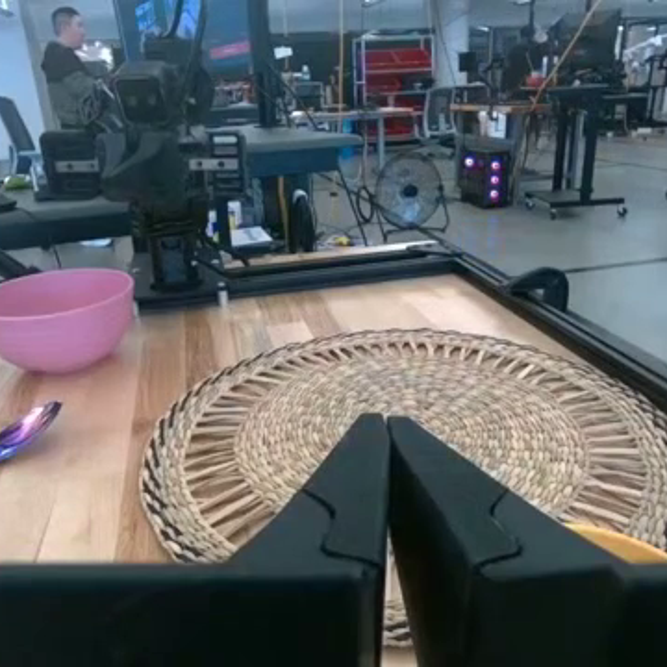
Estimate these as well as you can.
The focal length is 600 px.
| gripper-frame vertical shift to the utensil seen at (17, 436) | 170 mm down |
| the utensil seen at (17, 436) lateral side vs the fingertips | left |
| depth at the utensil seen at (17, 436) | 446 mm |
